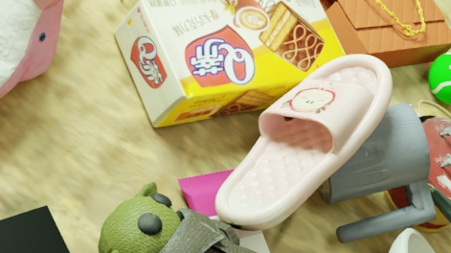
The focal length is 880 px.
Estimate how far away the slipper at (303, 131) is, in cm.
81.5
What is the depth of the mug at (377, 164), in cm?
88.4
